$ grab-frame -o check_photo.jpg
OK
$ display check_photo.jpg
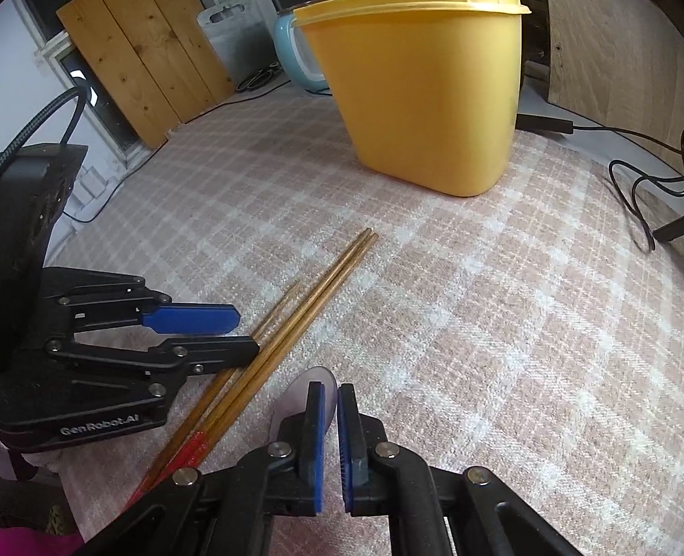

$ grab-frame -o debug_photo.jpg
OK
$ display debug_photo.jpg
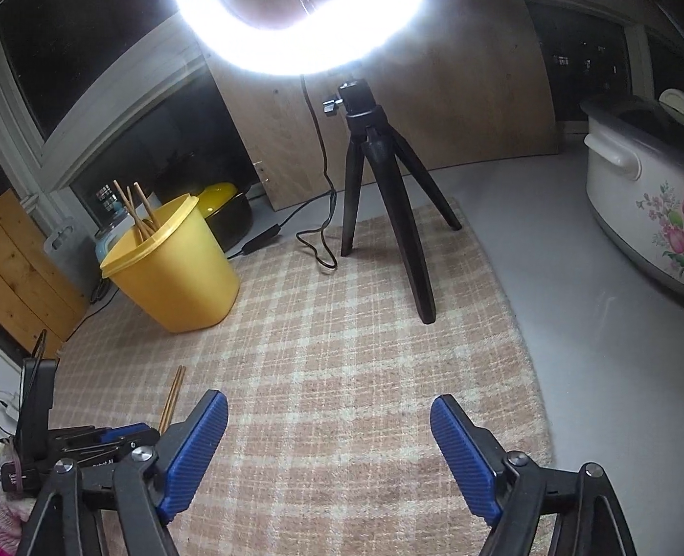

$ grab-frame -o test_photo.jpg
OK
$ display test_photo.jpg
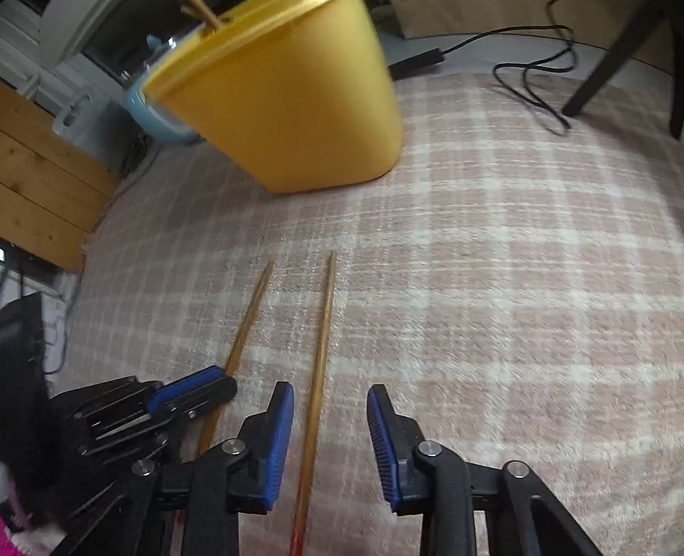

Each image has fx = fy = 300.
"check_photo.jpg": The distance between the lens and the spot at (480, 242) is 17.3 centimetres.
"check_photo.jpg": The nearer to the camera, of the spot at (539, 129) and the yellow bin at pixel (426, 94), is the yellow bin at pixel (426, 94).
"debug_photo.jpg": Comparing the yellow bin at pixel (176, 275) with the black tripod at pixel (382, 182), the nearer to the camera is the black tripod.
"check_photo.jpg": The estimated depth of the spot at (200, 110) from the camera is 53.6 centimetres.
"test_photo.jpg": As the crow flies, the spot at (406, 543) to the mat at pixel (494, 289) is 14.4 centimetres.
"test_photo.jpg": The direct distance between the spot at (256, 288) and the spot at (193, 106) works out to 13.3 centimetres.
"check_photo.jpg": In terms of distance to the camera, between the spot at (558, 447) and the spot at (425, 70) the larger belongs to the spot at (425, 70).
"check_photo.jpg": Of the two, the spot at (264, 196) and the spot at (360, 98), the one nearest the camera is the spot at (360, 98).
